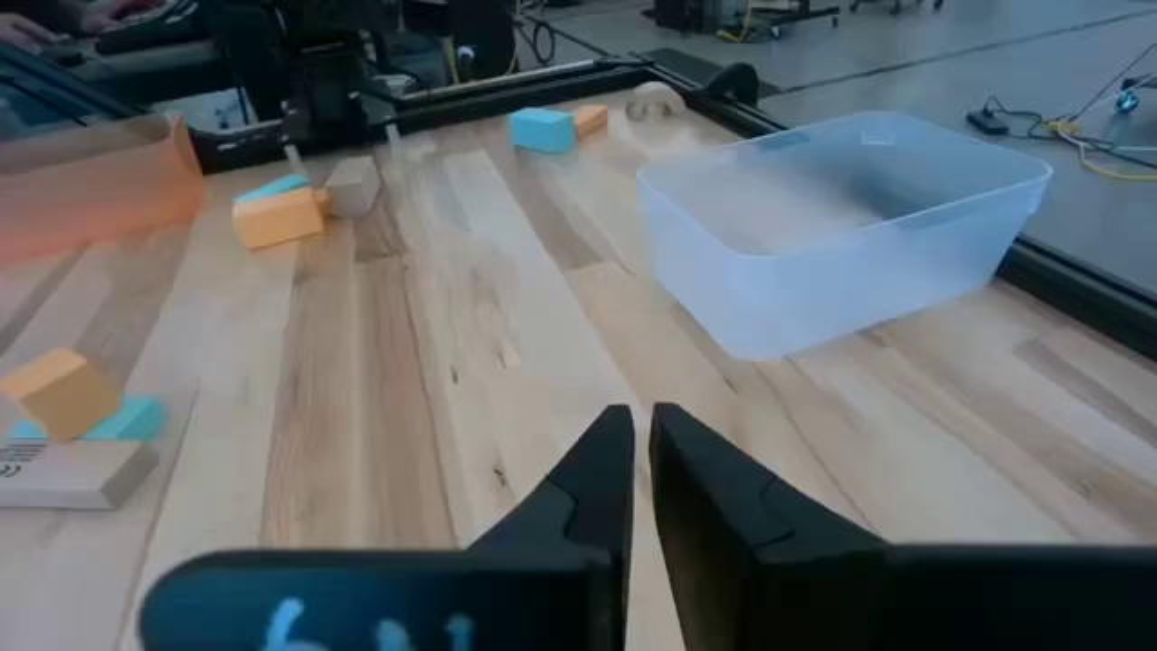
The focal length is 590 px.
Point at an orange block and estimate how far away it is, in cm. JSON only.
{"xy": [65, 396], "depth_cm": 27.5}
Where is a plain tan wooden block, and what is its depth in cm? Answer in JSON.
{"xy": [85, 472], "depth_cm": 26.5}
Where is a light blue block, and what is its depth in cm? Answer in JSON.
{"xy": [539, 125], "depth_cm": 56.0}
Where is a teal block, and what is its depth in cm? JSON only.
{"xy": [266, 188], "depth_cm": 51.6}
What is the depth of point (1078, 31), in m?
3.264
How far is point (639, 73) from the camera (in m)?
0.725
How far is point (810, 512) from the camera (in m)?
0.065
